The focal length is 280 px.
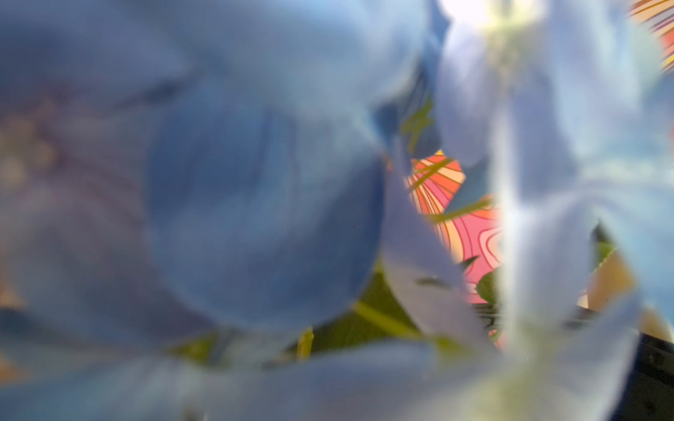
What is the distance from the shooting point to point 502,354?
70 mm

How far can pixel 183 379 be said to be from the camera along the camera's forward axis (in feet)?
0.231

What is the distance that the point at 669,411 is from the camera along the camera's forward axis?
0.135 metres

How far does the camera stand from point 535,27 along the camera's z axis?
0.051m
